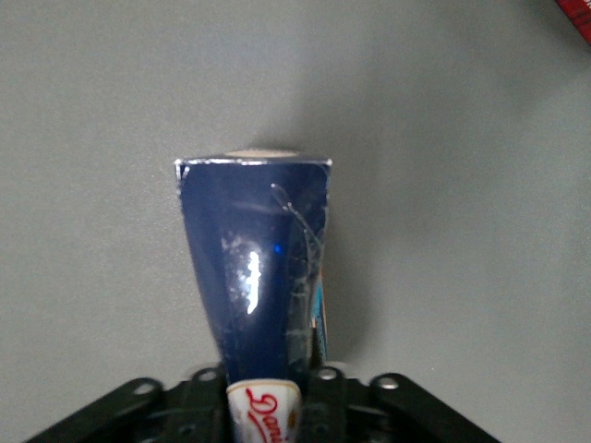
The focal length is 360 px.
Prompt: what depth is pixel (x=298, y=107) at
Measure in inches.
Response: Depth: 8.4 in.

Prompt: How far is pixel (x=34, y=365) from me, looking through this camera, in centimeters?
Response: 25.1 cm.

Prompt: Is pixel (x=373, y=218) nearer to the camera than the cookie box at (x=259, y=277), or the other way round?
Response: The cookie box at (x=259, y=277) is closer.

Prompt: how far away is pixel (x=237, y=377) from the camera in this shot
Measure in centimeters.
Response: 11.0 cm from the camera.

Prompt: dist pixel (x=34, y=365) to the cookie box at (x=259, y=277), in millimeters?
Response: Best guess: 240 mm.

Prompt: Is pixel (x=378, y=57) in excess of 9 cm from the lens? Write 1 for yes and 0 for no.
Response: 1

